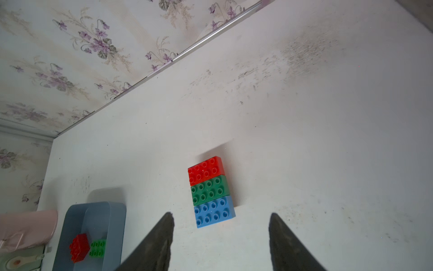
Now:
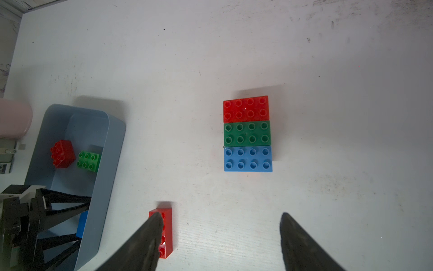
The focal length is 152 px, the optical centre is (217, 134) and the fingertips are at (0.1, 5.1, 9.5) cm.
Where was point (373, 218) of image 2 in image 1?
[333, 237]
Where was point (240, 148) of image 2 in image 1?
[204, 205]
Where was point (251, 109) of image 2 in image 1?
[206, 170]
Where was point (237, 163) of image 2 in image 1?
[204, 218]
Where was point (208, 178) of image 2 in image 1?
[192, 237]
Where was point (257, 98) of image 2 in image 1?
[208, 160]
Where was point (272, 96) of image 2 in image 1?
[226, 151]
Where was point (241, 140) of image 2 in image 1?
[203, 198]
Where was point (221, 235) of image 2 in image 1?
out of view
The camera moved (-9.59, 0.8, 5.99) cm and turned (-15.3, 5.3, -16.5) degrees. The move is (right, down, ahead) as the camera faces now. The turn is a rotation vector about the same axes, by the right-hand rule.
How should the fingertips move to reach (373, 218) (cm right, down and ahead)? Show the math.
Same point in image 1: (333, 237)
Lens distortion: small
Without the rotation = (333, 237) rotated by (15.3, -5.3, 16.5) degrees = (276, 203)
Shift in x = 276 − 373 = -97 px
Pixels from centre = 276 − 217 = 59 px
Depth = (focal length × move right − pixels from centre × move ahead) ÷ shift = (152 × (-9.59) − 59 × 5.99) ÷ (-97) = (-1457.68 − 353.41) ÷ (-97) = -1811.09 ÷ (-97) = 18.7 cm
Right of the camera ≈ 19.4 cm
Down from the camera ≈ 9.7 cm
From the fingertips = (right, down, depth) − fingertips = (19.4, 9.7, 18.7) − (0.1, 5.1, 9.5) = (19.3, 4.6, 9.2) cm
Between the fingers? no
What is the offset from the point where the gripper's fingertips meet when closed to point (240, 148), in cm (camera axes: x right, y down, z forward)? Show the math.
Same point in image 1: (204, 205)
Lens distortion: small
Without the rotation = (204, 205) rotated by (15.3, -5.3, 16.5) degrees = (178, 153)
Shift in x = 178 − 240 = -62 px
Pixels from centre = 178 − 217 = -39 px
Depth = (focal length × move right − pixels from centre × move ahead) ÷ shift = (152 × (-9.59) − (-39) × 5.99) ÷ (-62) = (-1457.68 − (-233.61)) ÷ (-62) = -1224.07 ÷ (-62) = 19.7 cm
Right of the camera = (x − centre x) × depth ÷ focal length = (240 − 217) × 19.7 ÷ 152 = 3.0 cm
Down from the camera = (y − centre y) × depth ÷ focal length = (148 − 134) × 19.7 ÷ 152 = 1.8 cm
From the fingertips = (right, down, depth) − fingertips = (3.0, 1.8, 19.7) − (0.1, 5.1, 9.5) = (2.9, -3.3, 10.2) cm
Between the fingers? no
